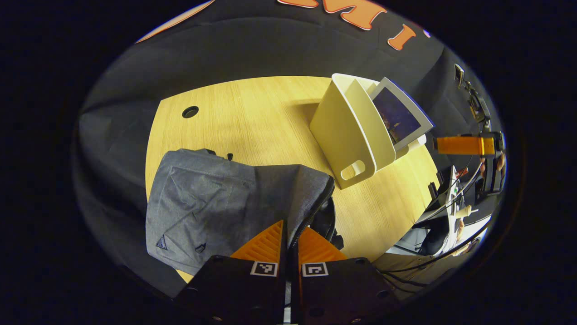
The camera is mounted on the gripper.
1. Can you tell how far the pale wood-grain tabletop near (252, 117) is from the camera, in cm? Answer in a sentence.
The pale wood-grain tabletop near (252, 117) sits about 38.0 centimetres away.
2. Tell me: the point at (171, 209) or the point at (385, 182), which is nearer the camera? Answer in a sentence.
The point at (171, 209) is closest.
3. distance from camera to the point at (384, 84), in cm? Answer in a sentence.
That's 25.0 centimetres.
4. I'm wondering how far the point at (171, 209) is from the pale wood-grain tabletop near (252, 117). [cm] Tell me briefly.
Close to 33.3 centimetres.
